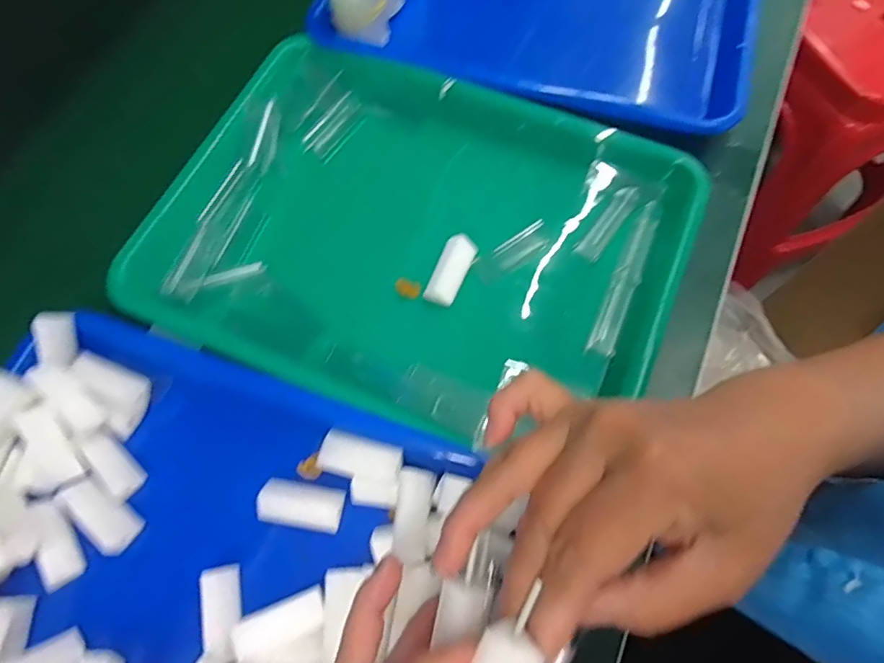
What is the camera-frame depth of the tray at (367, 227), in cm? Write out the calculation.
Edge pixels: (178, 173), (662, 336)
True size across the line of sight ≈ 35.1 cm
Apparent size = √((662 - 178)² + (336 - 173)²) = 511 px
Focal length ≈ 530 px
Distance = focal length · true size / apparent size = 530 · 35.1 / 511 = 36.4 cm
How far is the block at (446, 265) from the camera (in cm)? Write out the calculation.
Edge pixels: (467, 236), (433, 303)
True size across the line of sight ≈ 5.0 cm
Apparent size = √((467 - 433)² + (303 - 236)²) = 75 px
Distance = focal length · true size / apparent size = 530 · 5.0 / 75 = 35.3 cm
